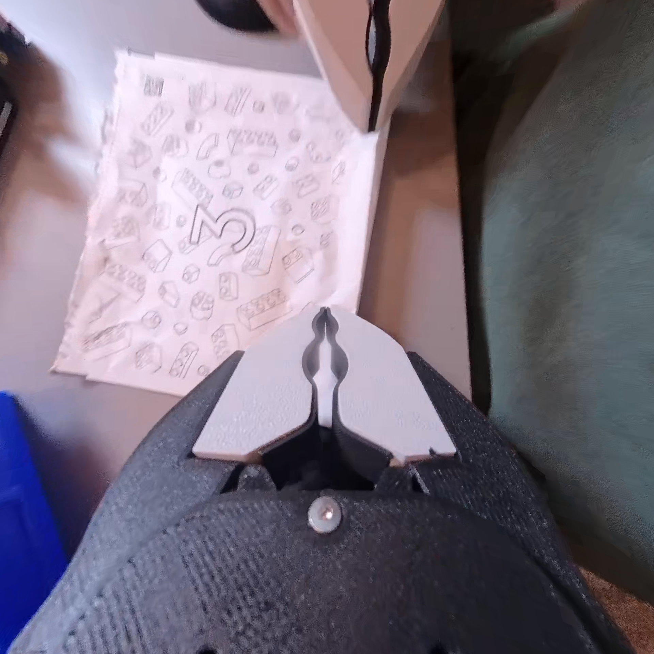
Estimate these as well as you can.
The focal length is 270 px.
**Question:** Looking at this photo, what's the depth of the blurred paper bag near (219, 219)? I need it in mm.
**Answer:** 169 millimetres

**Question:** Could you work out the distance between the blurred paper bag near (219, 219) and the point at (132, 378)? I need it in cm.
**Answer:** 10.9 centimetres

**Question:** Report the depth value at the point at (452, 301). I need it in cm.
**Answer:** 16.3 centimetres

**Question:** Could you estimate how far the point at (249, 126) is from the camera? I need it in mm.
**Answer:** 173 millimetres

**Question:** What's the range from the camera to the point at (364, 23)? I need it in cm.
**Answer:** 10.6 centimetres

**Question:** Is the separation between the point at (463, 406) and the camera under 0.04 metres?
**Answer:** no

